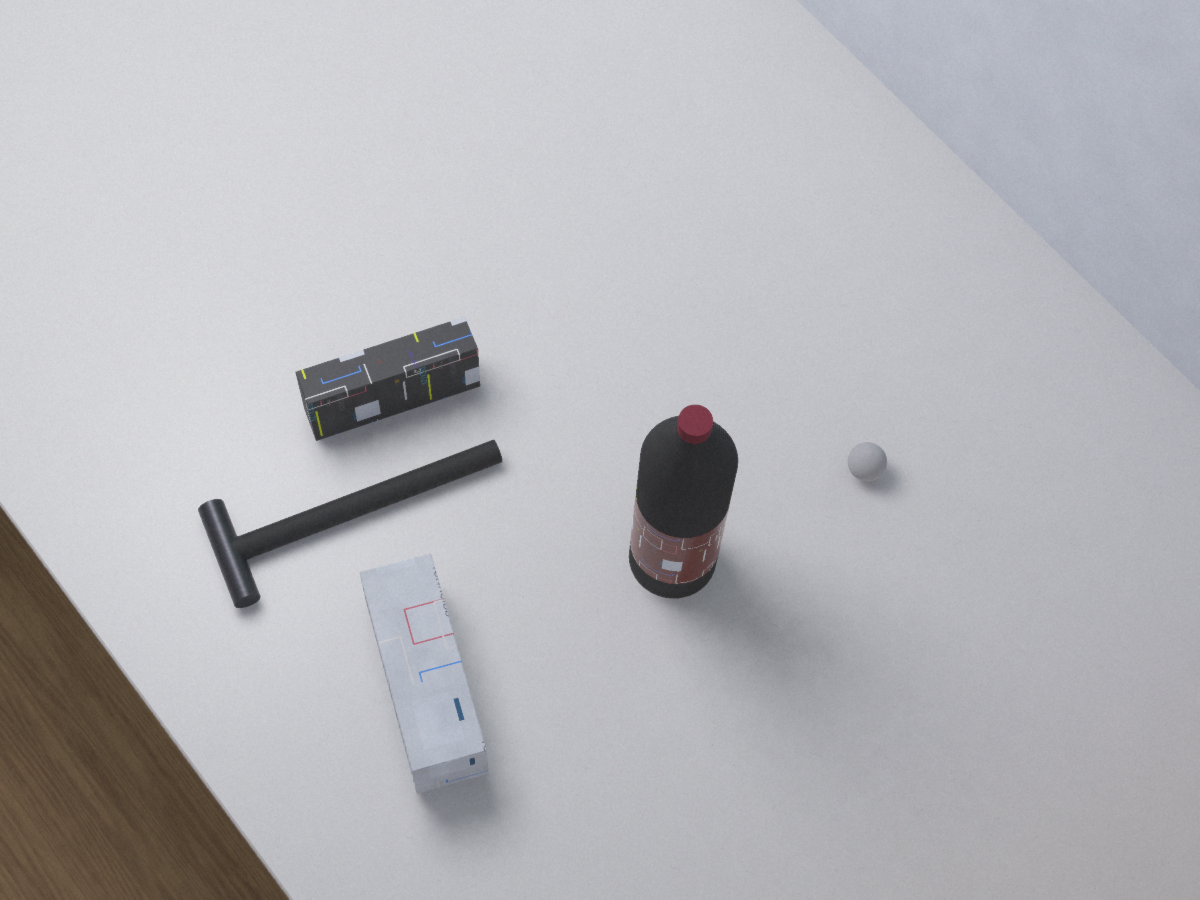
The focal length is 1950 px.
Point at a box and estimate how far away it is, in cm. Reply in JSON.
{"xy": [389, 378], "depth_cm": 192.7}
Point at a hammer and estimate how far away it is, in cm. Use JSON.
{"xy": [326, 516], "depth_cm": 192.4}
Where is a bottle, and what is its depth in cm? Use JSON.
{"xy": [681, 503], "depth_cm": 171.4}
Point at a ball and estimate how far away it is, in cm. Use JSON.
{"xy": [867, 461], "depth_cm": 195.2}
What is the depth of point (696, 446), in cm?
167.4
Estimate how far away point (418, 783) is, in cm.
180.2
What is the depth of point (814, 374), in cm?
203.6
